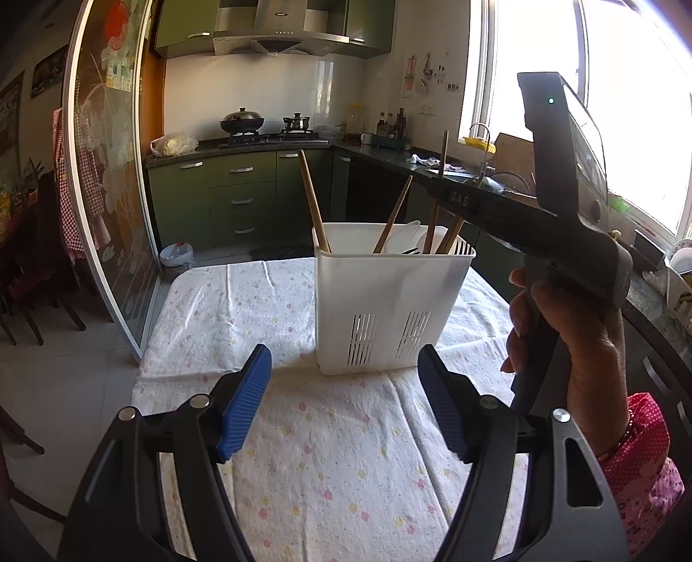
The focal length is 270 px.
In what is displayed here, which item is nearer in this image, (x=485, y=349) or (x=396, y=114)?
(x=485, y=349)

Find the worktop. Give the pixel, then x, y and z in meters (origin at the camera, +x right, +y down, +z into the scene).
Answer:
[328, 484], at (-0.013, 0.179, 0.186)

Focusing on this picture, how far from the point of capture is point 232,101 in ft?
5.313

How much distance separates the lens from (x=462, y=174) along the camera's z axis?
3.644 ft

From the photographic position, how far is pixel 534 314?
0.127 meters

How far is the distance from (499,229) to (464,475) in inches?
9.17

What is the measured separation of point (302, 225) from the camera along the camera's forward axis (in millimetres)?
1951

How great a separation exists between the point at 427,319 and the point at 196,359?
0.275m

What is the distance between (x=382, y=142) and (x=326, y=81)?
0.847 m

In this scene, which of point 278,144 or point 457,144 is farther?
point 278,144

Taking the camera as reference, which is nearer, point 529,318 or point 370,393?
point 529,318

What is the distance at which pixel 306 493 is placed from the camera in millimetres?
177

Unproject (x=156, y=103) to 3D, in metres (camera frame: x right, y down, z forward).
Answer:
(-1.391, -1.331, 1.256)

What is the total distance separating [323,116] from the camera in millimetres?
2006

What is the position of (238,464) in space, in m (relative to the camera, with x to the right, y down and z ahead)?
(-0.097, 0.167, 0.190)

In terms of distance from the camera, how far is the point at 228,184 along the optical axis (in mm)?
1540

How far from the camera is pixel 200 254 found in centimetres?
172.3

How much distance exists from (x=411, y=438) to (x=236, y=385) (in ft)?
0.705
